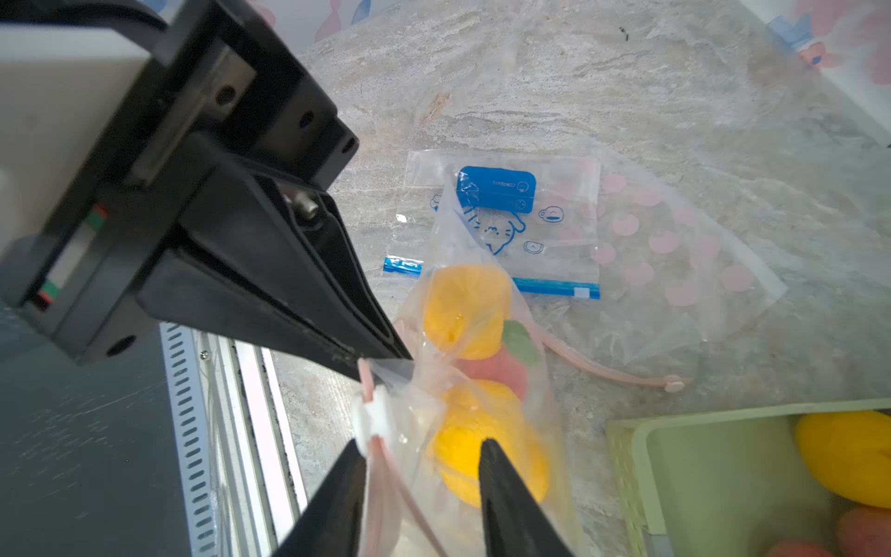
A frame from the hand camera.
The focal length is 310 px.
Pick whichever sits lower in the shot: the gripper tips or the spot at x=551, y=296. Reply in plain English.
The gripper tips are lower in the shot.
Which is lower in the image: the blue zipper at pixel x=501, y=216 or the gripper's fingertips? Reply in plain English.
In the image, the gripper's fingertips appear lower than the blue zipper at pixel x=501, y=216.
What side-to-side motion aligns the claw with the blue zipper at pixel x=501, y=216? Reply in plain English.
Approximately 3.5 inches right.
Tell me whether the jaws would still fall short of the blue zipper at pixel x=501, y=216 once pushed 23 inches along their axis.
nope
